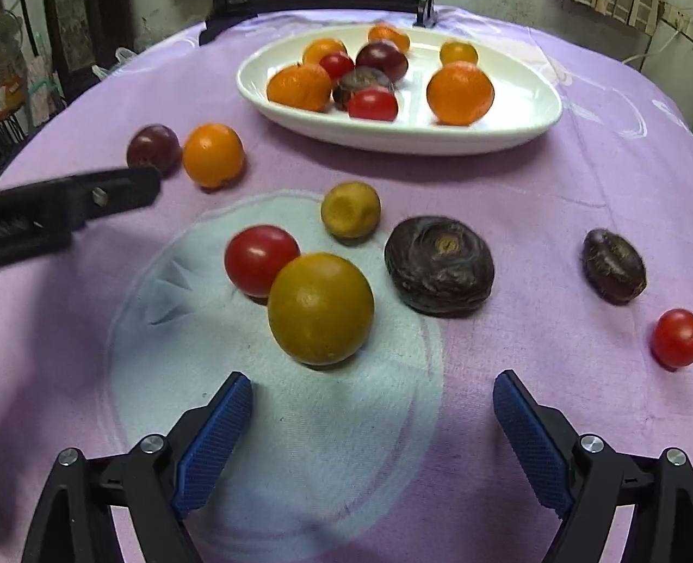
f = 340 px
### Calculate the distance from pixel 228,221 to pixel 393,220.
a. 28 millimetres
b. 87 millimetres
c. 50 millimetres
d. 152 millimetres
b. 87 millimetres

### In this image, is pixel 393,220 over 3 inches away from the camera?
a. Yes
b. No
a. Yes

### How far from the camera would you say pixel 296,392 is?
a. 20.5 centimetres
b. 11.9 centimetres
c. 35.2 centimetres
b. 11.9 centimetres

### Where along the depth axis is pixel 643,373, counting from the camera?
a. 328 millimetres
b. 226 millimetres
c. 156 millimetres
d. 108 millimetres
d. 108 millimetres

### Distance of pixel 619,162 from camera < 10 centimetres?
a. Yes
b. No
b. No

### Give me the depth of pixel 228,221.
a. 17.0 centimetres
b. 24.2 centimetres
a. 17.0 centimetres

